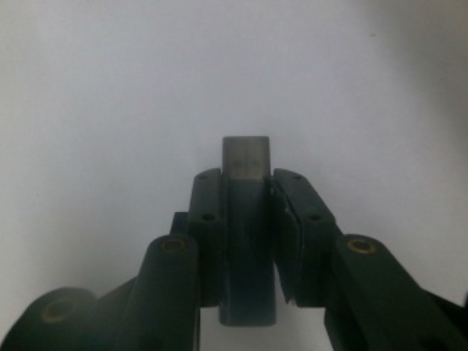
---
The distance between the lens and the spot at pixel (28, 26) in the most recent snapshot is 17.5 cm.
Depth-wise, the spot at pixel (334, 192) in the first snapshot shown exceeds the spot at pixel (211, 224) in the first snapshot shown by 7.1 cm.
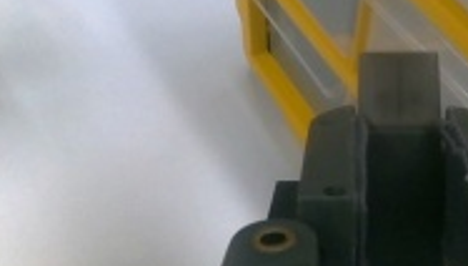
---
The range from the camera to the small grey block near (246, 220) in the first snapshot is 9.2 cm.
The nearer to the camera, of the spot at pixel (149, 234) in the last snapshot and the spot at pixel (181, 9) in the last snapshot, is the spot at pixel (149, 234) in the last snapshot.
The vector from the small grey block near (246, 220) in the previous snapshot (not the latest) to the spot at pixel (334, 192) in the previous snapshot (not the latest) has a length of 6.6 cm.
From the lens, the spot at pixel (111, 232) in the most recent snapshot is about 40.7 cm away.
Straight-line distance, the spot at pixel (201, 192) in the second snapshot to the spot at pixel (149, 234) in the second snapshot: 4.7 cm.
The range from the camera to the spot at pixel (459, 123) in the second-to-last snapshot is 14.9 cm.
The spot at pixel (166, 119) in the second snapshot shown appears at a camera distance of 46.0 cm.
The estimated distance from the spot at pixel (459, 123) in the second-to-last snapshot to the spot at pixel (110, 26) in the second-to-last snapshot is 18.3 cm.
